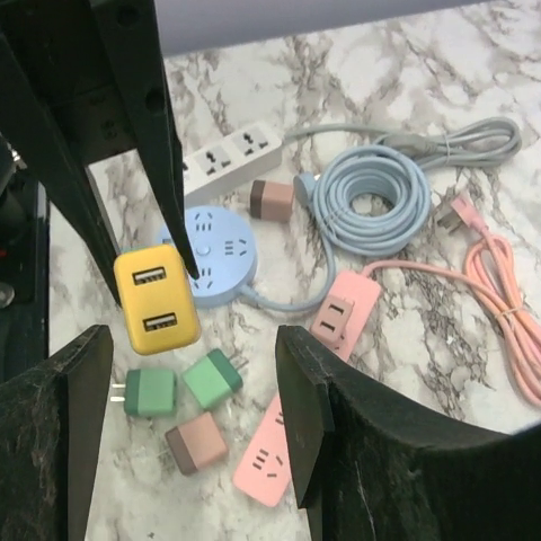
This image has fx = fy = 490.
1. If the pink power strip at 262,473 is to end up where the yellow USB plug at 162,324 is now, must it go right or left in the camera view?
left
2. Looking from the camera, should the label 'the pink power strip is on the left of the yellow USB plug at 162,324' be rejected?
yes
3. Reading the picture upward from its lower edge, which comes last, the pink power strip or the teal two-prong plug at 212,378?
the teal two-prong plug
